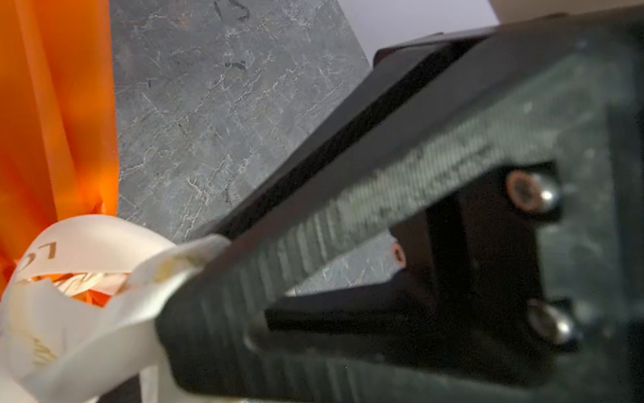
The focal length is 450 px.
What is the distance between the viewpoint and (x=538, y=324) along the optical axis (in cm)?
8.4

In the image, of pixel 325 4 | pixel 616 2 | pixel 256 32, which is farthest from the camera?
pixel 325 4

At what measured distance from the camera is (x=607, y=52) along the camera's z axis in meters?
0.069

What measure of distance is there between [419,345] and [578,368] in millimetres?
23

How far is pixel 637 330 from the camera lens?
0.272 ft

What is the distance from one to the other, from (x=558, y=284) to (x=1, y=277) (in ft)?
0.601

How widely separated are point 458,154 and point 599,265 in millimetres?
26

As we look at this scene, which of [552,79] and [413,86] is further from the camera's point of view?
[413,86]

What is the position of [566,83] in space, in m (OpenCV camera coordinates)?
(0.033, -0.016, 0.069)

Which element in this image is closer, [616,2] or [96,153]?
[616,2]

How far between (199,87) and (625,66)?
12.39 inches

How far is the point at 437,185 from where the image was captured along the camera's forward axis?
7.3 cm

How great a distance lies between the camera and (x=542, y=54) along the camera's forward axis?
2.79 inches

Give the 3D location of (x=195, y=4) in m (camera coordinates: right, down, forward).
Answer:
(-0.113, -0.163, 0.369)

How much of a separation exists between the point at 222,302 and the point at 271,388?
0.017m

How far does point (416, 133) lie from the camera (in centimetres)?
7.3

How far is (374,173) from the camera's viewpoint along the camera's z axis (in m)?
0.073

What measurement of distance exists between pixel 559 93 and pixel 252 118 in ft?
1.090

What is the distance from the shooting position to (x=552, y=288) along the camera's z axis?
8.0 centimetres

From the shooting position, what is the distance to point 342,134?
9.0 cm

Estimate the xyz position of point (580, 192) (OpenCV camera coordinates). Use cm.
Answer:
(3.6, -0.2, 7.4)

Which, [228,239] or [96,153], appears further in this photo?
[96,153]

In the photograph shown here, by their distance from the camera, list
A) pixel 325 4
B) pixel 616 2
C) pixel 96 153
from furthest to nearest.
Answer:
1. pixel 325 4
2. pixel 96 153
3. pixel 616 2
